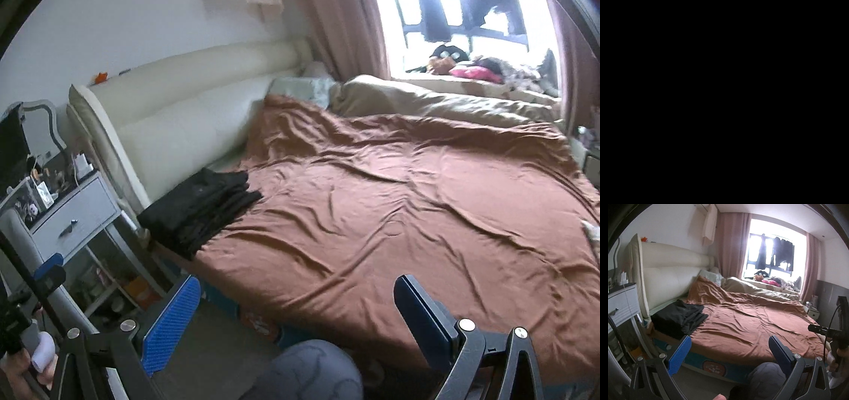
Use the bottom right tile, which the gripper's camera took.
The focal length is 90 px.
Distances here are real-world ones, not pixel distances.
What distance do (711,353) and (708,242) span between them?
1.84 metres

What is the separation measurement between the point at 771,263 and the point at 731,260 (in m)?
1.14

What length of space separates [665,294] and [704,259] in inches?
43.19

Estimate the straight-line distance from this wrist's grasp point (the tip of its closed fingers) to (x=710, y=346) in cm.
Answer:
32.8

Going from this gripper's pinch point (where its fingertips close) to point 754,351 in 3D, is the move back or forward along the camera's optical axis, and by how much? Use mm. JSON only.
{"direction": "forward", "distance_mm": 281}

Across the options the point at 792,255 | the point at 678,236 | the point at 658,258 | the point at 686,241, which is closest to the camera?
the point at 658,258

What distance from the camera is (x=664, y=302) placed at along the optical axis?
75.2 cm

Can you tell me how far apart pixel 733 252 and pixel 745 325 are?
1619mm

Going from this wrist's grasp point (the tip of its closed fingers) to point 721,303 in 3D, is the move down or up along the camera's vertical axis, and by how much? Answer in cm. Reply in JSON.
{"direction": "up", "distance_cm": 9.3}

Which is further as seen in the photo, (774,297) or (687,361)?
(774,297)

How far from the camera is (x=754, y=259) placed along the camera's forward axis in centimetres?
218.7

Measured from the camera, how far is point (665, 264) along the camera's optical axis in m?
0.69

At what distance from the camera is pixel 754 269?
233.0 cm

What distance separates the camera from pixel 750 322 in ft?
2.34

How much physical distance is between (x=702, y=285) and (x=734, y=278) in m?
0.60

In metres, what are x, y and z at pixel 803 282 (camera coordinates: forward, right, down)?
(1.539, 1.697, -0.587)

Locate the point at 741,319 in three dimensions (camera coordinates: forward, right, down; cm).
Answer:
(74.3, 9.8, 8.6)

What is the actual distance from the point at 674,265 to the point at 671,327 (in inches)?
31.28

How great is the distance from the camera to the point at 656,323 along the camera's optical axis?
39.4 cm

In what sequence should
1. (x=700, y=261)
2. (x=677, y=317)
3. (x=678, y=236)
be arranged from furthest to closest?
(x=700, y=261) → (x=678, y=236) → (x=677, y=317)

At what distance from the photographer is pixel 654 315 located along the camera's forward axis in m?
0.39

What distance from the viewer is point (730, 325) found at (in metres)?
0.62

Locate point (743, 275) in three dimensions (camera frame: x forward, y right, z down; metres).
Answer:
(2.294, 0.382, -0.840)

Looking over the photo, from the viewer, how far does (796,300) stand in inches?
49.46

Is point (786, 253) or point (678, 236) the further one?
point (786, 253)

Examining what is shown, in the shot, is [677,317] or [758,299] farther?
[758,299]

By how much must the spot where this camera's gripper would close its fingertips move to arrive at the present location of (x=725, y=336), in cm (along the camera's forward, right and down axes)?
(37.8, -1.8, 12.2)
